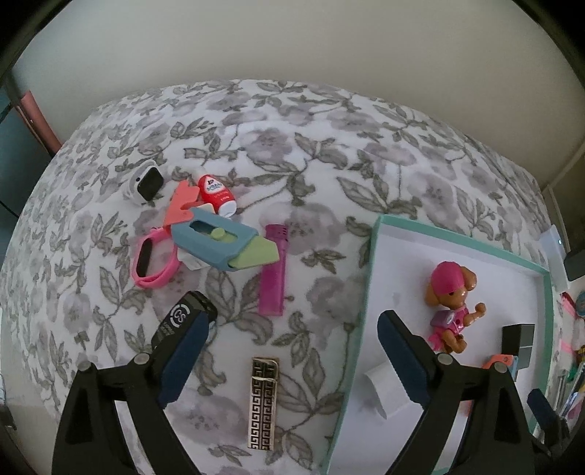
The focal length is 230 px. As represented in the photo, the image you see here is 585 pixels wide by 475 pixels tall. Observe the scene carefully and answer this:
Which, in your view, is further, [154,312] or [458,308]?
[154,312]

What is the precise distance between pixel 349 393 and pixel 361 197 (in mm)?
182

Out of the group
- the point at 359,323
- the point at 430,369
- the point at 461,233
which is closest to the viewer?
the point at 430,369

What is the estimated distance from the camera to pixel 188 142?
0.877ft

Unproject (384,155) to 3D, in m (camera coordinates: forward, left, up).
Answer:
(0.246, -0.115, 0.120)

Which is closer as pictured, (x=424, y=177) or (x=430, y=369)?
(x=430, y=369)

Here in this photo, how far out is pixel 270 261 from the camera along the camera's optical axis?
0.149m

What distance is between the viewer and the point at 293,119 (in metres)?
0.275

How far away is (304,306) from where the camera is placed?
181mm

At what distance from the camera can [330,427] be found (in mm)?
140

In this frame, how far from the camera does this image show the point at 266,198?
0.731 feet

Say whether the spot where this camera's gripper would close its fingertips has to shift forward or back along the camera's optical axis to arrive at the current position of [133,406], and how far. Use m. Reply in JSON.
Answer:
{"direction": "back", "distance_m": 0.087}

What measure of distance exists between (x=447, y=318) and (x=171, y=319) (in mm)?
219

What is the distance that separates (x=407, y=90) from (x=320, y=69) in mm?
166

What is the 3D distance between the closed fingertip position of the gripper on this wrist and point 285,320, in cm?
5.2

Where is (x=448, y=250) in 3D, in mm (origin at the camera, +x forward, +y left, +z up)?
(191, -162, 1)

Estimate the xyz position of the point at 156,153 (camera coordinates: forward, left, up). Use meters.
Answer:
(0.265, 0.200, 0.145)

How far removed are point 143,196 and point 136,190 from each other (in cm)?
1.2

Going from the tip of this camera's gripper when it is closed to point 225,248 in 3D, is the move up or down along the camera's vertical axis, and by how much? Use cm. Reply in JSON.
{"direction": "up", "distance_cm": 3.7}

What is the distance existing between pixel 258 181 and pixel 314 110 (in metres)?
0.160

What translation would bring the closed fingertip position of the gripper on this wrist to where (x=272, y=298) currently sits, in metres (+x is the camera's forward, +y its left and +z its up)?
(0.047, 0.015, -0.003)

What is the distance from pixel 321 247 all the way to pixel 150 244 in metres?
0.173

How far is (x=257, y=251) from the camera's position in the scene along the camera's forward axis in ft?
0.488

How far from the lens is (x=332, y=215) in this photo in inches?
8.41

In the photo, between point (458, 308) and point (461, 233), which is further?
point (461, 233)

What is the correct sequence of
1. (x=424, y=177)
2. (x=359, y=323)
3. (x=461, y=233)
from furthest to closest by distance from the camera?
(x=424, y=177) > (x=461, y=233) > (x=359, y=323)

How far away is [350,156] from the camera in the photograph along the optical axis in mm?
239
